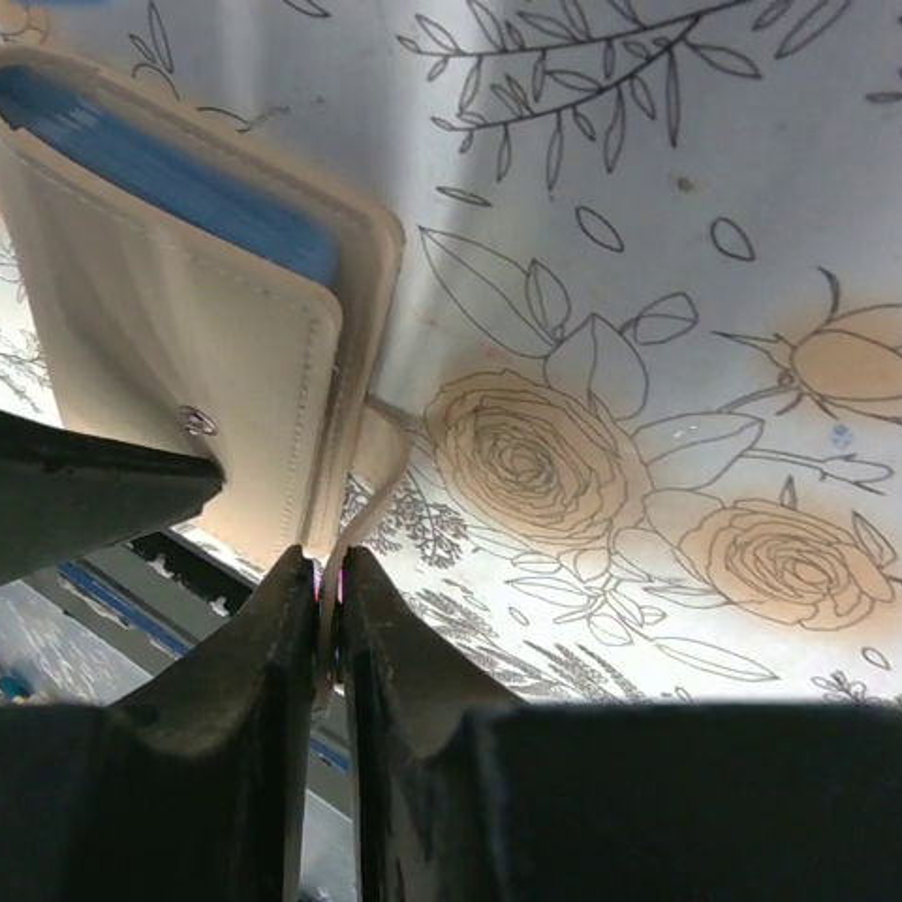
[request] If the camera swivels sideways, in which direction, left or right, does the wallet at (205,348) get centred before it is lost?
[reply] Left.
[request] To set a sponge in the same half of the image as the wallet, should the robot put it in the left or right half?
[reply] Left.
